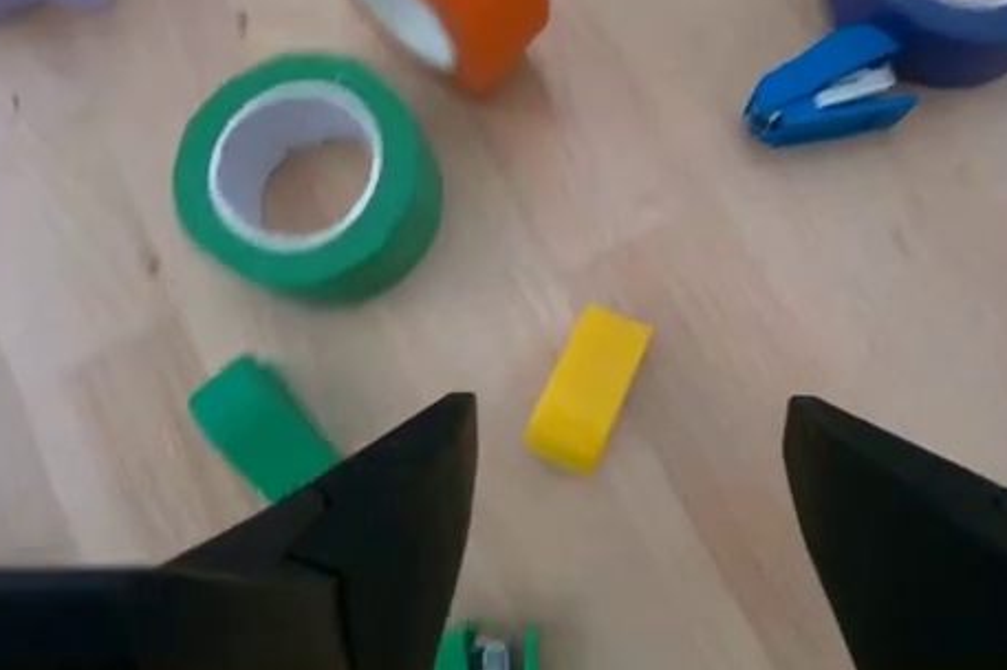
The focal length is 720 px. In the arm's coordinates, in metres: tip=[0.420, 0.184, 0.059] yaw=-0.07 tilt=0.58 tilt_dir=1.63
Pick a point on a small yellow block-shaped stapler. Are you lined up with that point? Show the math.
Small yellow block-shaped stapler: at (589, 386)
Spot straight below the gripper: (642, 444)
Error right in the image: about -0.012 m
Error up in the image: about 0.012 m
Image right, in the arm's axes = (cos(yaw), sin(yaw)) = (cos(-0.07), sin(-0.07)) = (0.998, -0.070)
Image up, in the arm's axes = (-sin(yaw), cos(yaw)) = (0.070, 0.998)
Move = error right * image right + error up * image up = -0.012 * (0.998, -0.070) + 0.012 * (0.070, 0.998) = (-0.011, 0.013) m
Goal = tip + move = (0.420, 0.184) + (-0.011, 0.013) = (0.409, 0.197) m
Distance to move = sqrt((-0.011)^2 + 0.013^2) = 0.017 m
Lined up (within 0.02 m)? 0.017 < 0.02, so yes
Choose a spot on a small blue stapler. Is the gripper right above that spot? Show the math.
Small blue stapler: at (834, 89)
Spot straight below the gripper: (642, 444)
Error right in the image: about 0.050 m
Error up in the image: about 0.088 m
Image right, in the arm's axes = (cos(yaw), sin(yaw)) = (cos(-0.07), sin(-0.07)) = (0.998, -0.070)
Image up, in the arm's axes = (-sin(yaw), cos(yaw)) = (0.070, 0.998)
Move = error right * image right + error up * image up = 0.050 * (0.998, -0.070) + 0.088 * (0.070, 0.998) = (0.056, 0.084) m
Goal = tip + move = (0.420, 0.184) + (0.056, 0.084) = (0.476, 0.268) m
Distance to move = sqrt(0.056^2 + 0.084^2) = 0.101 m
Lined up (within 0.02 m)? 0.101 >= 0.02, so no
